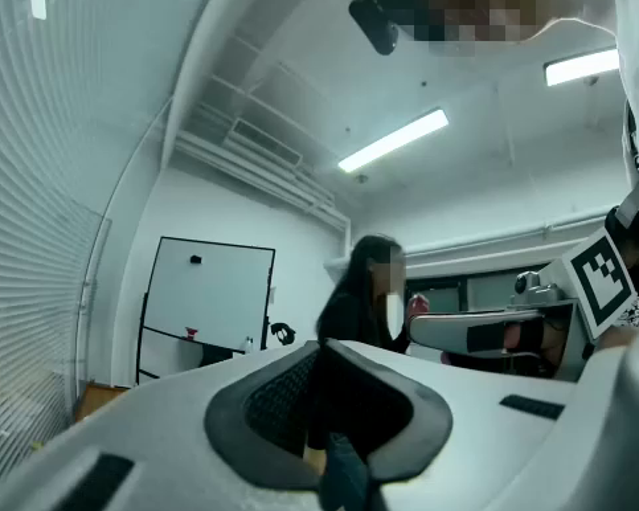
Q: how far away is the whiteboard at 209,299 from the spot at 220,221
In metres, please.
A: around 1.21 meters
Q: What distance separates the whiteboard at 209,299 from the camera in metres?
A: around 1.59 meters
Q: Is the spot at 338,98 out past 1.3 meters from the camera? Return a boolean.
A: true
